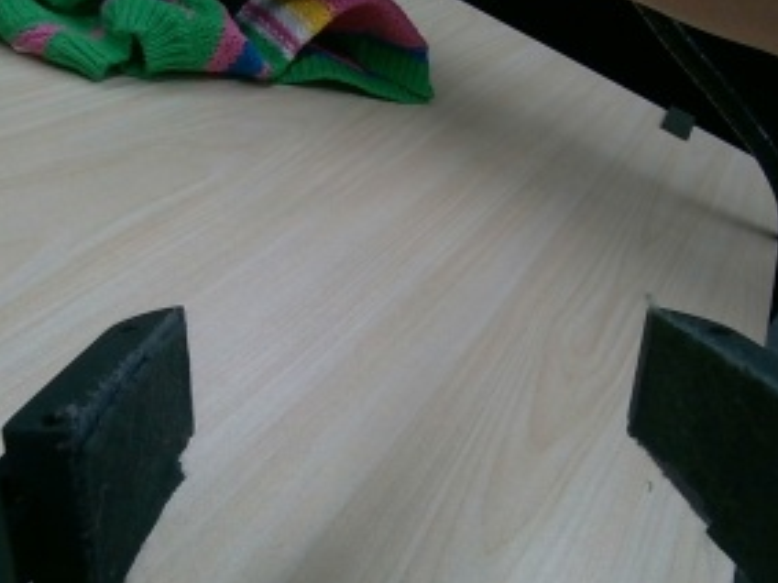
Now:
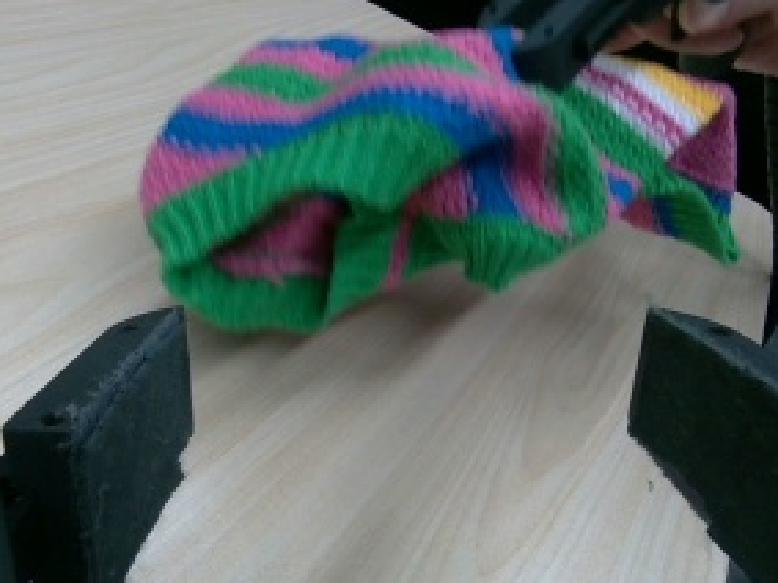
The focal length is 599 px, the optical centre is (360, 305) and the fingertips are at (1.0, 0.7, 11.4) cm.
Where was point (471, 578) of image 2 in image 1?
[476, 556]
